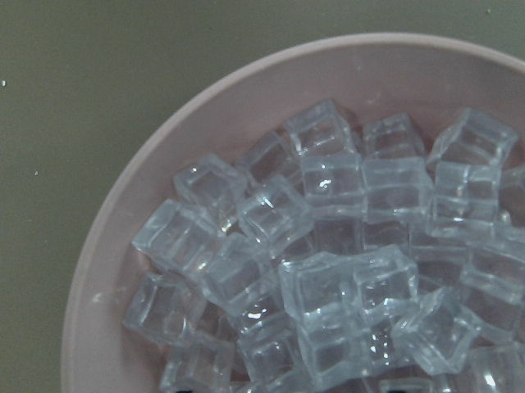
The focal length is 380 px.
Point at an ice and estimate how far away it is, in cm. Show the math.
Location: (212, 184)
Endpoints: (200, 205), (230, 165)
Apparent size = sqrt((230 - 200)^2 + (205 - 165)^2) = 50 px
True size: about 2.0 cm
Distance from the camera = focal length * true size / apparent size = 380 * 2.0 / 50 = 15.2 cm
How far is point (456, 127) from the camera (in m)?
0.149
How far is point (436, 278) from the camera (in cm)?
14.9
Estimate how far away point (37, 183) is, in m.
0.222
